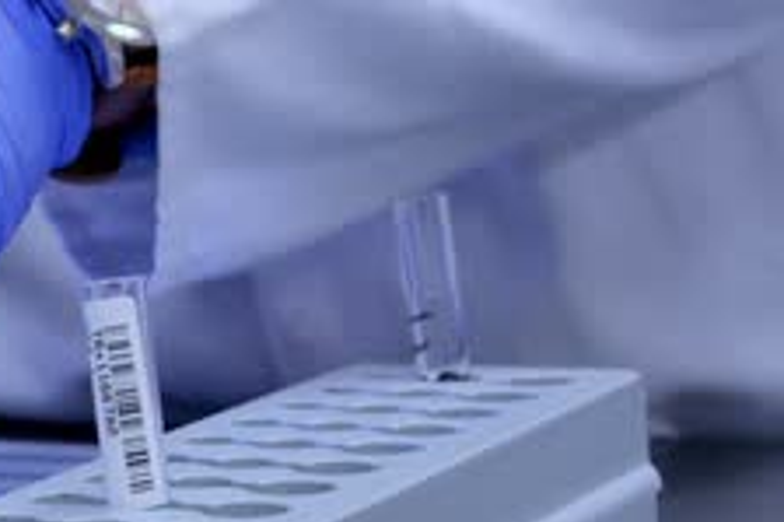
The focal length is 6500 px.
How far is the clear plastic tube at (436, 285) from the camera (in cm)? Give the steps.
Edges: (420, 195), (444, 381)
Real size ≈ 3.8 cm
Apparent size = √((444 − 420)² + (381 − 195)²) = 188 px
Distance = focal length × real size ÷ apparent size = 6500 × 3.8 ÷ 188 = 131.4 cm
